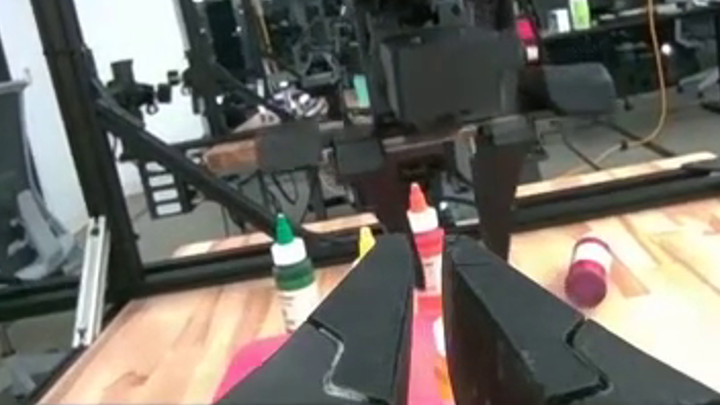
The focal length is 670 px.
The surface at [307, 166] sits 333 millimetres from the camera.
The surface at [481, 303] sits 84 millimetres from the camera.
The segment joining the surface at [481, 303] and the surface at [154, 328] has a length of 677 millimetres.
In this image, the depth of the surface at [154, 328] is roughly 709 millimetres.
